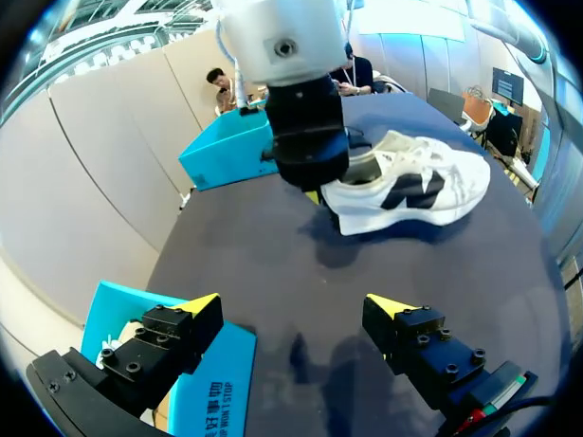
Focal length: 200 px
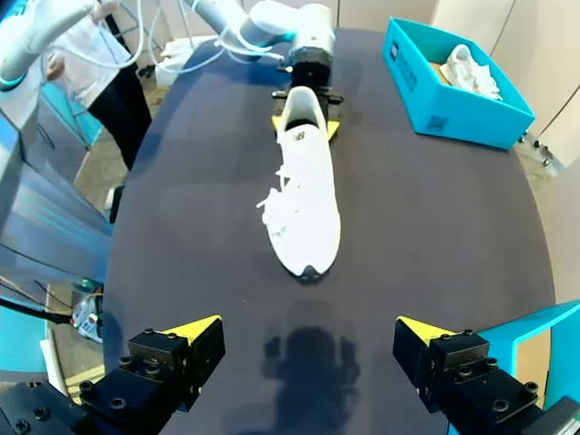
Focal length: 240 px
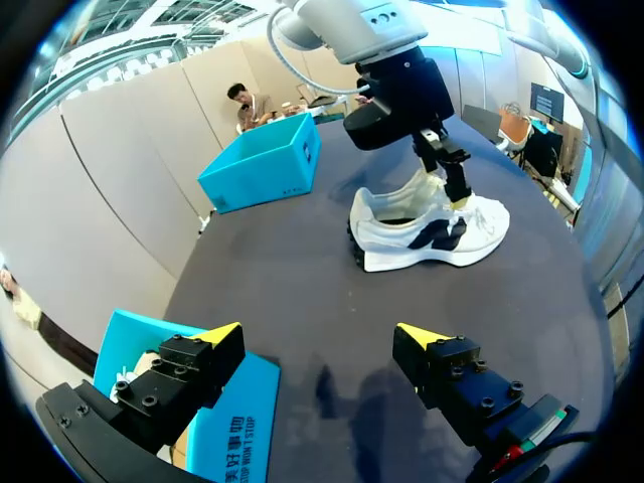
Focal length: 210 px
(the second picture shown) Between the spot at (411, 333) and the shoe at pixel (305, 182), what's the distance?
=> 0.8 feet
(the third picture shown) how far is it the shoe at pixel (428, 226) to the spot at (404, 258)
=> 0.2 feet
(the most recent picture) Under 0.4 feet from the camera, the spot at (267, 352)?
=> nope
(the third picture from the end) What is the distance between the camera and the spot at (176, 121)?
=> 6.0 feet
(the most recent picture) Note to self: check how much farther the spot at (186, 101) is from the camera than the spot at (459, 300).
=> 4.2 feet
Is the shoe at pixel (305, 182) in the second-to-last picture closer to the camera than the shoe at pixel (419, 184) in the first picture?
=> nope
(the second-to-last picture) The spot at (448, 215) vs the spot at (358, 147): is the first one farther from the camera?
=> nope
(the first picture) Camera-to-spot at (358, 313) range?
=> 0.8 feet
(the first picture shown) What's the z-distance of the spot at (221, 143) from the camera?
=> 1.6 feet
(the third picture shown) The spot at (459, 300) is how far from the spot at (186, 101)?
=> 8.6 feet
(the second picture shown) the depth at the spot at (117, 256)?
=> 1.3 feet
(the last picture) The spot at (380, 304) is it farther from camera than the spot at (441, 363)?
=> yep
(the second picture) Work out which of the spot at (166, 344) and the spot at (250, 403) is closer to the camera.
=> the spot at (166, 344)
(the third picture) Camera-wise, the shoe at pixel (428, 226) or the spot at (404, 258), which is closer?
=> the shoe at pixel (428, 226)
